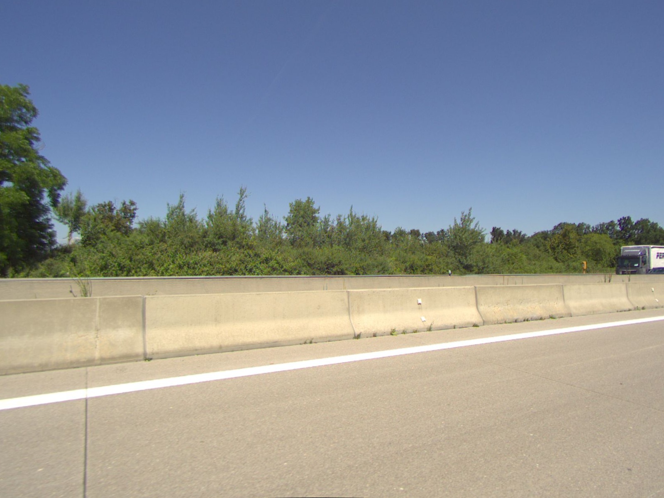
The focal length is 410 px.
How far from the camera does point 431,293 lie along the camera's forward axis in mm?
8701

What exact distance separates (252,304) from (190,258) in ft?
80.0

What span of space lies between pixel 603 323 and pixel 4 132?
31.1 meters

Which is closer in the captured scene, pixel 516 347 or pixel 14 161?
pixel 516 347

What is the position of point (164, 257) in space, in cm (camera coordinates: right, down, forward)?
(-1210, 60, 2915)

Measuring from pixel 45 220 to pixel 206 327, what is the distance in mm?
32222

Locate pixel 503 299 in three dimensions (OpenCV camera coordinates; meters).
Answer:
(4.12, 1.16, 9.95)

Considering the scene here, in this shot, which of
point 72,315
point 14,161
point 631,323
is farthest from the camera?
point 14,161

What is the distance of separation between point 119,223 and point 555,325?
31515 millimetres

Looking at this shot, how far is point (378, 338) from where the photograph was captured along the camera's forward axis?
23.2ft

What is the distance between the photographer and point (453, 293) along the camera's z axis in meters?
9.09

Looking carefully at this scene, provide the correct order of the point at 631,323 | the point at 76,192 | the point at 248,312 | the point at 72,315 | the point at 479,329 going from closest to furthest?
the point at 72,315
the point at 248,312
the point at 479,329
the point at 631,323
the point at 76,192

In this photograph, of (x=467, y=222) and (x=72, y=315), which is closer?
(x=72, y=315)

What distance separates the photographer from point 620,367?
561 cm

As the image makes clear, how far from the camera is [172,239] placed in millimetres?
31567

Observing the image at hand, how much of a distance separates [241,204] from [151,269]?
437 inches

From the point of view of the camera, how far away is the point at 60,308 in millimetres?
5190

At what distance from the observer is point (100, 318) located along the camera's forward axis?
542 centimetres

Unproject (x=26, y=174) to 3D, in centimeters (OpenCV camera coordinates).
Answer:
(-1889, -445, 2485)

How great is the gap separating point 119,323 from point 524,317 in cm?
881

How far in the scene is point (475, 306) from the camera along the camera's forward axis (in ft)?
30.8

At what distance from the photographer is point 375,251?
1603 inches

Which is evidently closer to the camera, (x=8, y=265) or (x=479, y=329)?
(x=479, y=329)
